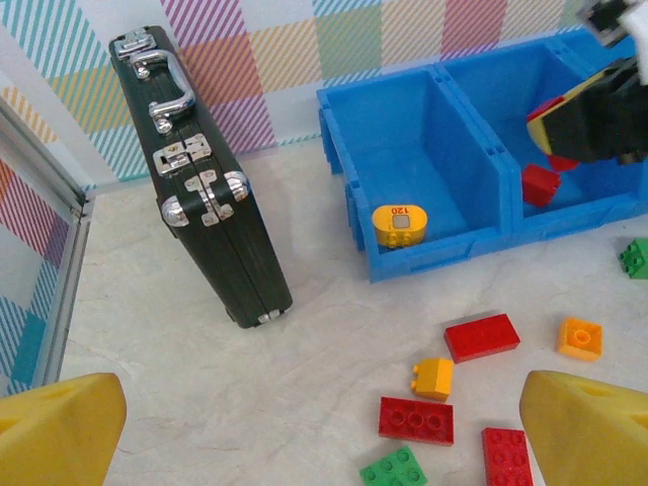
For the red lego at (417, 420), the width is 3 cm.
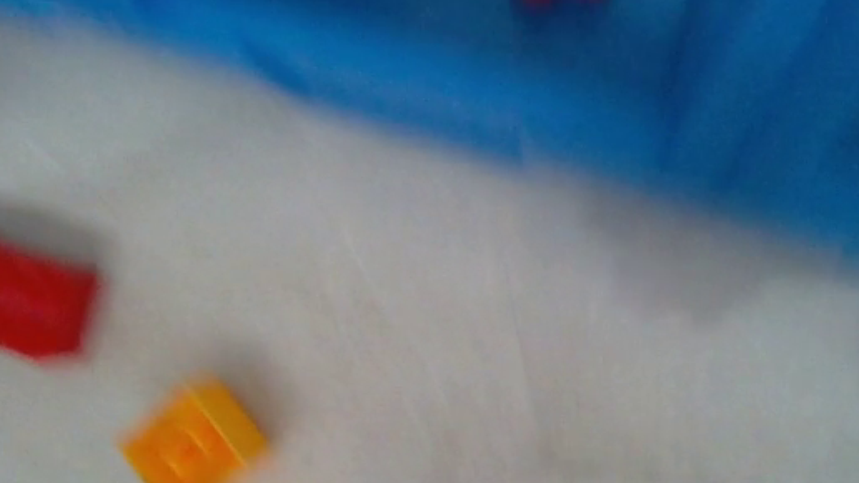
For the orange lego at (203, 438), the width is 4 cm.
